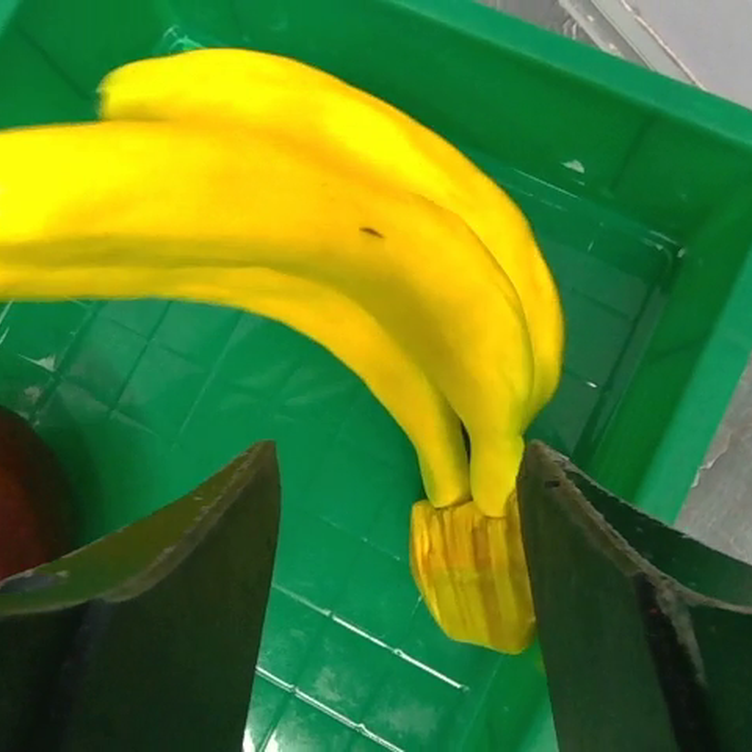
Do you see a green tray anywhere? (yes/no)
yes
